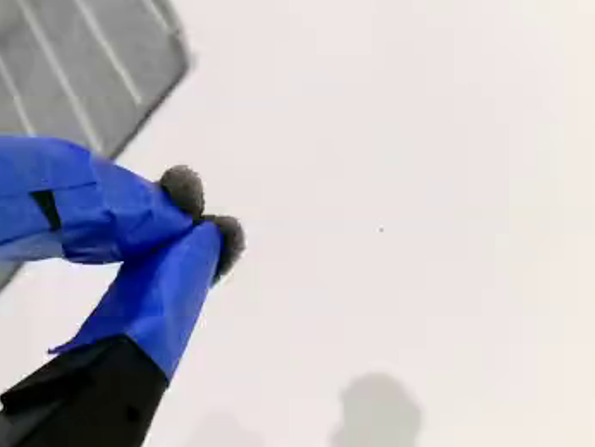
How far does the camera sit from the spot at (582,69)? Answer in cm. Roughly 19.3cm
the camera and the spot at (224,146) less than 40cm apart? Yep
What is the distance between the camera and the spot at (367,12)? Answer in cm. Roughly 23.7cm
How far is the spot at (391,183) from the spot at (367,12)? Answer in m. Roughly 0.057m
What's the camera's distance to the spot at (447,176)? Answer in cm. Roughly 20.8cm
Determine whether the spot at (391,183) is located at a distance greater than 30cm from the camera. Nope
